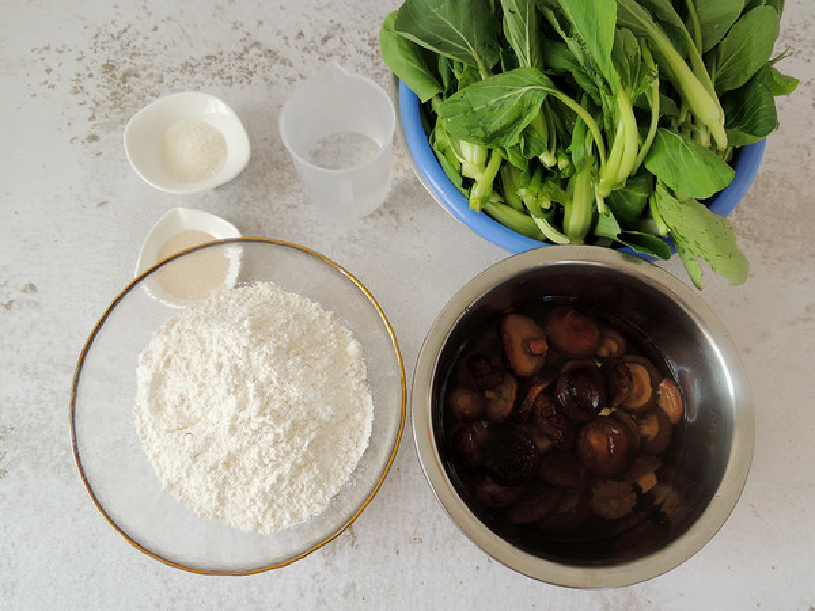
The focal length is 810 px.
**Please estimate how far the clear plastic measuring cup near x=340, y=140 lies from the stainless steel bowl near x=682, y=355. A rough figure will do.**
28 centimetres

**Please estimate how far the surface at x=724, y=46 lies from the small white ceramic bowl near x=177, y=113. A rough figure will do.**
36 centimetres

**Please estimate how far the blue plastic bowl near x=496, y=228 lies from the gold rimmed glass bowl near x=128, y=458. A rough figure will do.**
28 centimetres

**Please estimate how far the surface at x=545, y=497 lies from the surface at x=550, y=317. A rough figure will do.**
11 centimetres

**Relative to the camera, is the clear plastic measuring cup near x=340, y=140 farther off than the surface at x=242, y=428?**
yes

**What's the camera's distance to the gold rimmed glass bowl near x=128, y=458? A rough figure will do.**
52 centimetres

